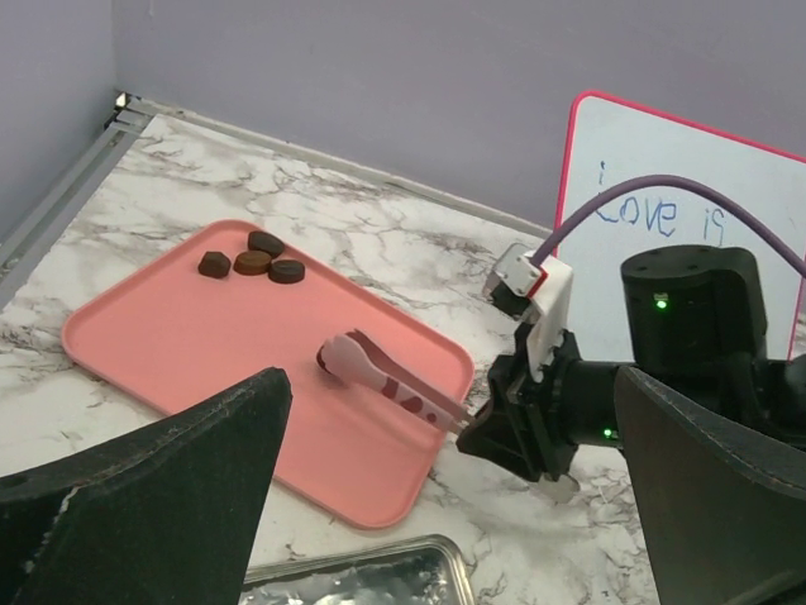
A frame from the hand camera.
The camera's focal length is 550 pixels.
From which side should air be blown at the pink tray @ (179,332) to move it away from the photo's middle, left or right?
Right

In a list sorted by increasing x-coordinate, would an object exactly at the image centre come after or before the pink tray @ (179,332)?
After

